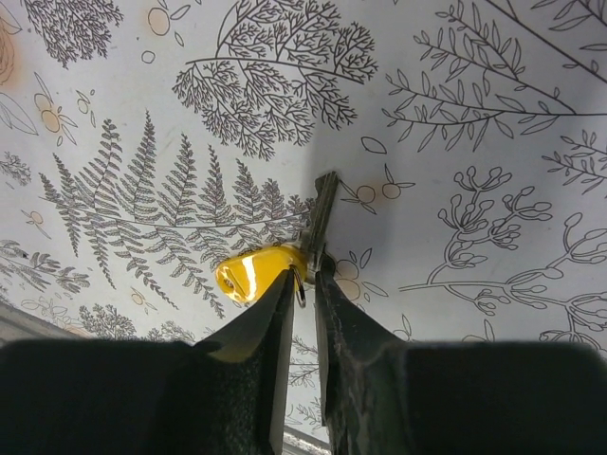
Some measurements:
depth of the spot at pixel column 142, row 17 approximately 0.132 m
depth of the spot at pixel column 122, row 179 approximately 0.171 m
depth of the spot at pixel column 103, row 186 approximately 0.178 m
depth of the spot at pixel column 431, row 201 approximately 0.125 m
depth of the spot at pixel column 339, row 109 approximately 0.122 m
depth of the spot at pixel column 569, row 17 approximately 0.092 m
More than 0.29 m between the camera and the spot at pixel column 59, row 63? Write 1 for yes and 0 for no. 0
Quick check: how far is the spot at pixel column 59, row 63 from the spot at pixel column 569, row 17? approximately 0.182 m
